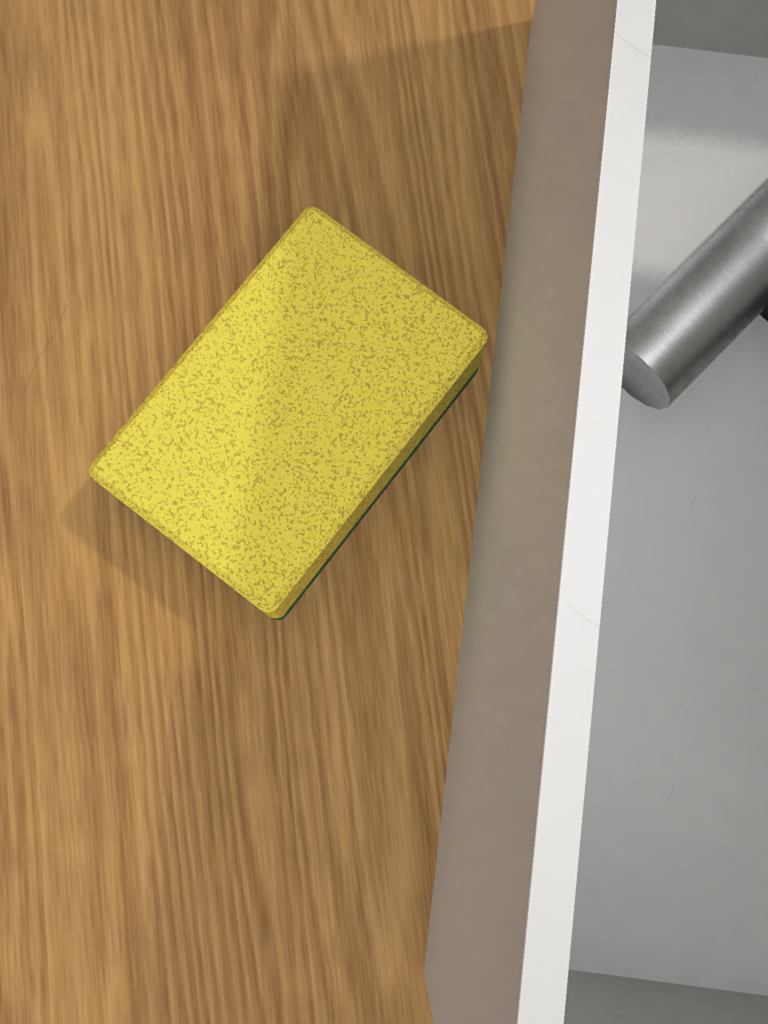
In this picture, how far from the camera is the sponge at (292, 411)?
29.0 cm.
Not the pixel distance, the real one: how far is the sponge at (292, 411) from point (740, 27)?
19.0 cm.
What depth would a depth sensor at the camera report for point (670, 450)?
31.8 cm.
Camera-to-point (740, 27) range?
32.9 cm.
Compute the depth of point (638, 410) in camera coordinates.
32.1 cm.
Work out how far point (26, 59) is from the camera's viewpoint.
34.3 cm.
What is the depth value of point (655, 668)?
30.7 cm.
